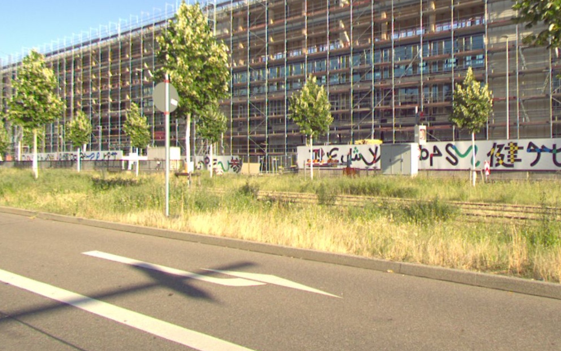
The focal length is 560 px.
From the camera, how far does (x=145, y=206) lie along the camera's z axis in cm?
1402

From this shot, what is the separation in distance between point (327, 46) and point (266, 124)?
1144 cm

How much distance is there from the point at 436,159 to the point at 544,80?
10.9 m

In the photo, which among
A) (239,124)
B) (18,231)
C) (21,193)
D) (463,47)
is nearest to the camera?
(18,231)

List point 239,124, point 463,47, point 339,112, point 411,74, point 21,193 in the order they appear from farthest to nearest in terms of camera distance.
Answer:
point 239,124, point 339,112, point 411,74, point 463,47, point 21,193

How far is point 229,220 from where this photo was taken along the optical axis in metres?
10.9

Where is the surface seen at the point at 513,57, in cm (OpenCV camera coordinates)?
(1910, -931, 4398)

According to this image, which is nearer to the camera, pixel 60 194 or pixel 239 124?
pixel 60 194

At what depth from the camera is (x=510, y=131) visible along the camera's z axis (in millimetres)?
44315

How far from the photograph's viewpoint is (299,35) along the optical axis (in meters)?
64.0

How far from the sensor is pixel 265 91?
63123 mm

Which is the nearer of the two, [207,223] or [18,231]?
[207,223]

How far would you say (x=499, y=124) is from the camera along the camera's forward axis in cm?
4498

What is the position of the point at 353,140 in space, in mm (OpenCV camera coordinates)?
(7423, -3470, 56118)

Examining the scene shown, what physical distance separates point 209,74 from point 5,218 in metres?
6.02

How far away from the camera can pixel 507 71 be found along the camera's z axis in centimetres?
4439

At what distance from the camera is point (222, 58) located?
15.0 metres

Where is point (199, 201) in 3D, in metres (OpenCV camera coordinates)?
(-1.92, 0.58, 13.85)

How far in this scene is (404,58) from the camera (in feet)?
168

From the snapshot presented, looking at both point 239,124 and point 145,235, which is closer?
point 145,235

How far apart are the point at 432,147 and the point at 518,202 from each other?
81.5 feet

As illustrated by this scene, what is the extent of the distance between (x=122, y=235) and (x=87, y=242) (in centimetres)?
78

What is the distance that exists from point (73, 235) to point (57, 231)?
87 centimetres
